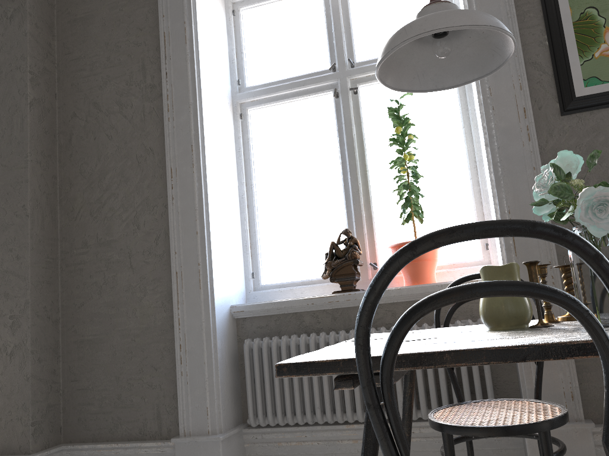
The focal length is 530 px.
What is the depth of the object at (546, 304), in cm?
145.5
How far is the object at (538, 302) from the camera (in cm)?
134.7
